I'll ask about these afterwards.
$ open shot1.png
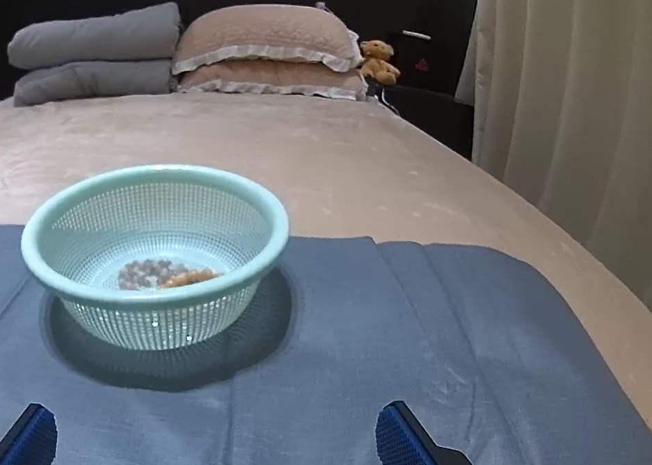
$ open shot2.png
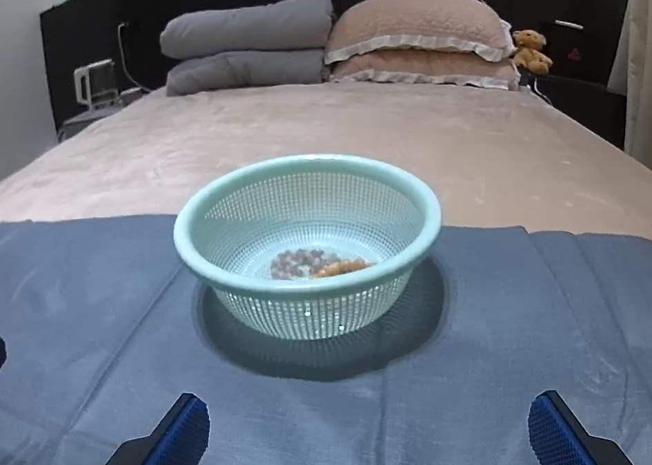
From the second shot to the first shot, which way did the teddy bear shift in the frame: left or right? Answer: left
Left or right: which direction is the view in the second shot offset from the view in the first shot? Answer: left
